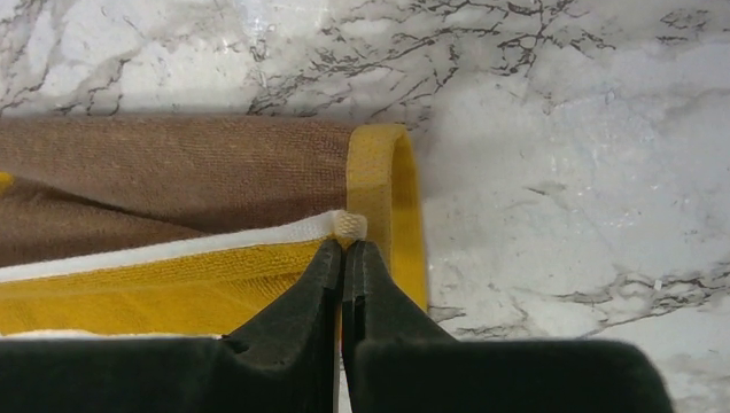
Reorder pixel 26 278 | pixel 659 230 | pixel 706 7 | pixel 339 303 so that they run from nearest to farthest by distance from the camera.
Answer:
pixel 339 303 < pixel 706 7 < pixel 659 230 < pixel 26 278

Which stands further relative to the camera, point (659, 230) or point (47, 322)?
point (47, 322)

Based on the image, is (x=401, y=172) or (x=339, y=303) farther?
(x=401, y=172)

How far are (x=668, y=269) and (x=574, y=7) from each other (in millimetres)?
108

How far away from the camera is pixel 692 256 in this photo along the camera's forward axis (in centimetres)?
18.9

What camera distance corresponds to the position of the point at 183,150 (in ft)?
0.677

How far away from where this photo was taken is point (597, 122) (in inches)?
7.00

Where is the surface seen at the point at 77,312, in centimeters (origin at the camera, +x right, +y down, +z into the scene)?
(-13.0, 4.8, 22.8)

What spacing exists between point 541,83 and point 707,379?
147 mm

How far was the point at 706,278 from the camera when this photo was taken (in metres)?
0.192

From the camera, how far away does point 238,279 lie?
0.190 metres

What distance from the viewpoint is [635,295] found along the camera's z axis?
0.201 meters

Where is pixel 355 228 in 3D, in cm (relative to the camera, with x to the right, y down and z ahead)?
(-0.3, 0.7, 15.6)

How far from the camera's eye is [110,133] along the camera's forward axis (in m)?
0.214

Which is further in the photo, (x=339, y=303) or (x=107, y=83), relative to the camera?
(x=107, y=83)

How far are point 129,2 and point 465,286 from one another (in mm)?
183

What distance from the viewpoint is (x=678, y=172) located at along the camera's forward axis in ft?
0.585

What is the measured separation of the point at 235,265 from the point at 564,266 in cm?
13.0

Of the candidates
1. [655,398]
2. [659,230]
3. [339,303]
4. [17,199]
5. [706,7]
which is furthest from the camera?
[17,199]

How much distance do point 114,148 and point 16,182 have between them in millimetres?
62

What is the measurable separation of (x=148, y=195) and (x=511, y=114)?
15.4cm

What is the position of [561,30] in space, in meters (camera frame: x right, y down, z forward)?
(0.068, -0.061, 0.168)

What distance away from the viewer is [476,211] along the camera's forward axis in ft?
0.663
